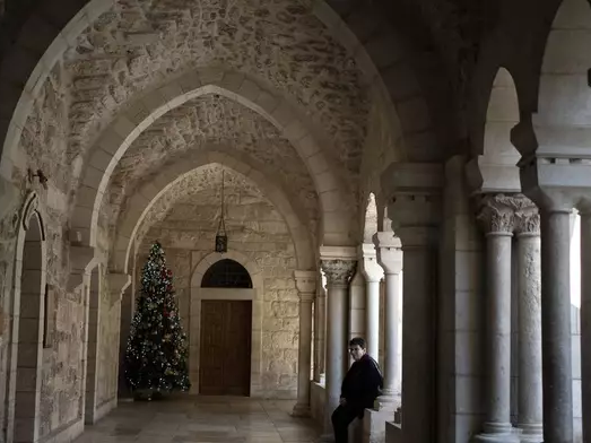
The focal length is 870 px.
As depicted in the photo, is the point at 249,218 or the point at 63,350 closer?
the point at 63,350

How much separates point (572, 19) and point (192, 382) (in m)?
11.5

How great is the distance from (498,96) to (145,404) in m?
9.29

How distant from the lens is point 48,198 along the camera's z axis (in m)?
7.29

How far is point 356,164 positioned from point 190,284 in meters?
6.34

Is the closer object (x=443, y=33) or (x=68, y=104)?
(x=443, y=33)

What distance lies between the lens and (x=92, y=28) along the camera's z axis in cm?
692

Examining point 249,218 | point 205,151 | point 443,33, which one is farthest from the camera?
point 249,218

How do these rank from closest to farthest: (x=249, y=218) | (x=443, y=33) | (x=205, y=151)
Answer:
(x=443, y=33), (x=205, y=151), (x=249, y=218)

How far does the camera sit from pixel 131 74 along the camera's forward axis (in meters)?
7.83

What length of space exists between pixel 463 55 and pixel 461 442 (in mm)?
2084

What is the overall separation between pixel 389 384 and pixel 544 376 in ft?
12.1

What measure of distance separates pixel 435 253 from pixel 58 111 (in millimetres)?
3810

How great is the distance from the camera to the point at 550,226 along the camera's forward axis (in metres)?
3.71

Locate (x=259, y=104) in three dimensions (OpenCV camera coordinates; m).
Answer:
(-0.36, -1.16, 8.62)

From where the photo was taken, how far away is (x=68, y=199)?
320 inches

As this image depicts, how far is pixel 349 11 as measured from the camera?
527cm

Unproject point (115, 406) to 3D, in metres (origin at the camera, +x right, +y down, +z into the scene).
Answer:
(-2.45, 2.52, 11.84)

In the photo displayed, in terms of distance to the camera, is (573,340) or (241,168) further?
(241,168)

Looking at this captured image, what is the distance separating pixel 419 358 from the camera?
505 cm

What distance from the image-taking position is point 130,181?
1087 centimetres

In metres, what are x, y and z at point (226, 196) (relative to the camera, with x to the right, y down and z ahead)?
(-1.13, -0.42, 14.19)

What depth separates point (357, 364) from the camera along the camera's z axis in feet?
23.5
